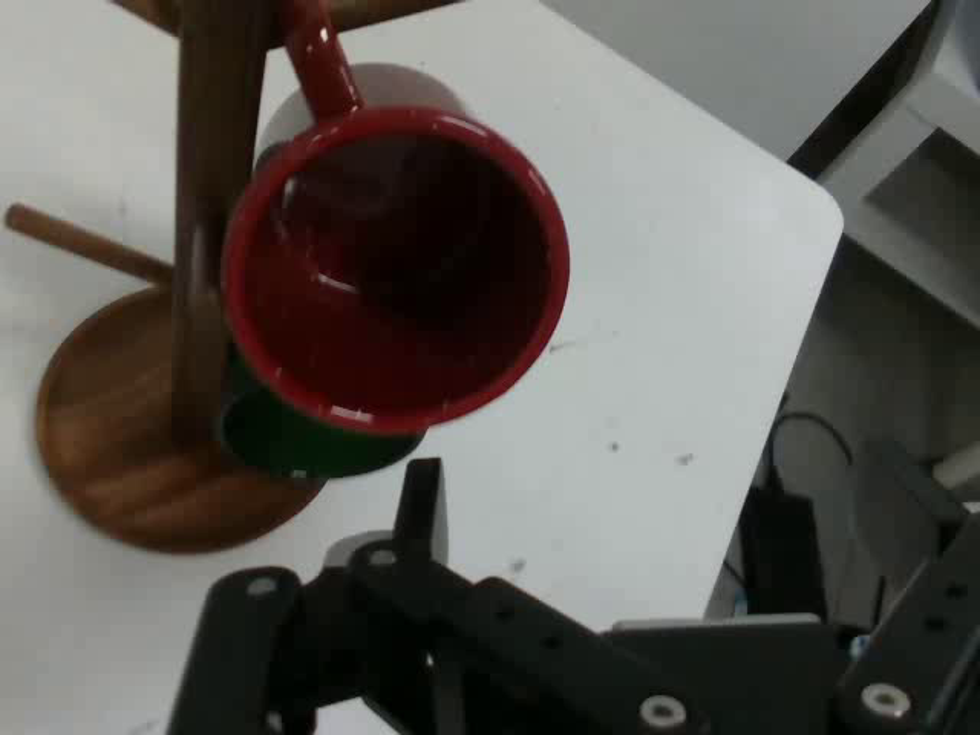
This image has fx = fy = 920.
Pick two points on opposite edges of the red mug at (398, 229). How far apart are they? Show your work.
Actual size ~ 9.1 cm
Endpoints: (244, 194), (568, 269)
Size in the image = sqrt((568 - 244)**2 + (269 - 194)**2) = 333 px
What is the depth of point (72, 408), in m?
0.44
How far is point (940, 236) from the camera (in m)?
1.24
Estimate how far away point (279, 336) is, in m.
0.28
